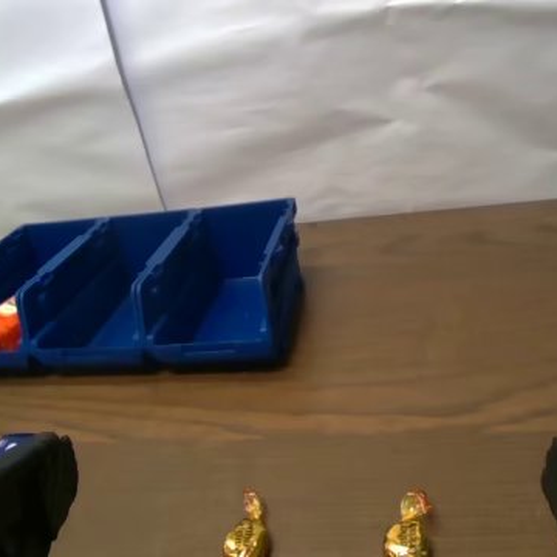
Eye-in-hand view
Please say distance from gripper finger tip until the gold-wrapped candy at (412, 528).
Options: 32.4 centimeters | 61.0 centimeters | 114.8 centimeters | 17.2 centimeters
17.2 centimeters
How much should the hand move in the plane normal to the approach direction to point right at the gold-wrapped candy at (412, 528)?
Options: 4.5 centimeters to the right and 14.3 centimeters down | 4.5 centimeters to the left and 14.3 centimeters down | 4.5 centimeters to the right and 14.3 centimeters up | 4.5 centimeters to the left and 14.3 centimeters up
4.5 centimeters to the right and 14.3 centimeters down
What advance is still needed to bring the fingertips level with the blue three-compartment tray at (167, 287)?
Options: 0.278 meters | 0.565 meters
0.278 meters
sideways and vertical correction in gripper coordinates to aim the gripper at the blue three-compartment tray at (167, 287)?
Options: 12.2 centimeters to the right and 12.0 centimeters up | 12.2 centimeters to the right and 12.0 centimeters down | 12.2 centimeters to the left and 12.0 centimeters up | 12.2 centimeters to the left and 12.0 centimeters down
12.2 centimeters to the left and 12.0 centimeters down
